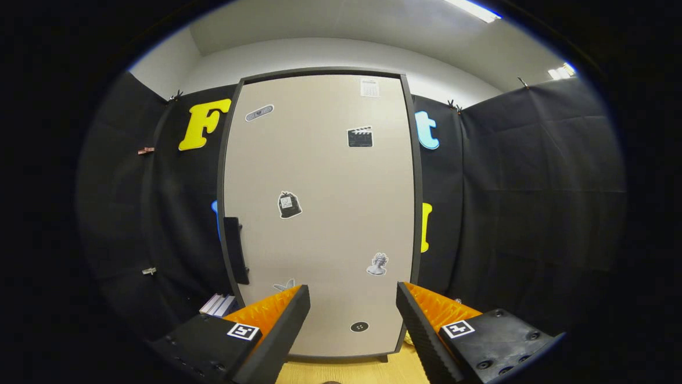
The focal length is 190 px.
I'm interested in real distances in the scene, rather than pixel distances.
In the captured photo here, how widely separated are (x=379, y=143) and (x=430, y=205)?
2.398 feet

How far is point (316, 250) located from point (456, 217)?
925 mm

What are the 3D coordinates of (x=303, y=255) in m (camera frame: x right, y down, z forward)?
(-0.064, 0.119, 0.296)

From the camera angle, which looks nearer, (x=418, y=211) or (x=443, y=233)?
(x=418, y=211)

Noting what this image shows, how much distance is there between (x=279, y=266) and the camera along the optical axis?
292mm

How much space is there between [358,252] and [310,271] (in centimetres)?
9.0

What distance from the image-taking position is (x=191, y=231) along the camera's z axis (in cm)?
67.4

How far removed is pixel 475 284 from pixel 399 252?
38.20 inches

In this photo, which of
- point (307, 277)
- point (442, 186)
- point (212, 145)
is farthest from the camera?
point (442, 186)

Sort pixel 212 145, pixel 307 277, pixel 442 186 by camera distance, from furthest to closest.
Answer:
pixel 442 186, pixel 212 145, pixel 307 277

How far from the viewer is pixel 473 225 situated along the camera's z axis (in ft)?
2.921

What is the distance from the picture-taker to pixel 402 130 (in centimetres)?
30.8

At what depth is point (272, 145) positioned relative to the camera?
0.297 m

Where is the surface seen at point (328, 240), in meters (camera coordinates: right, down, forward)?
(-0.021, 0.090, 0.299)

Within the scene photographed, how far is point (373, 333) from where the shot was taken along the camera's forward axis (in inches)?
11.73

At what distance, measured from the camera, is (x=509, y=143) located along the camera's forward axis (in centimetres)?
66.6

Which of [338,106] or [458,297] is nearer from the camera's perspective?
[338,106]

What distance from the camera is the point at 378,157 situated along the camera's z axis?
30.5 cm

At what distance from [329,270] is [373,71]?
1.424 ft

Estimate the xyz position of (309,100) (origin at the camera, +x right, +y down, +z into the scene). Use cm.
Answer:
(-5.7, -18.8, 30.1)

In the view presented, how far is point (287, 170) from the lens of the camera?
29.8 centimetres

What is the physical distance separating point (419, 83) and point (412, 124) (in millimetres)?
1151

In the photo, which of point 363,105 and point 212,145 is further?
point 212,145
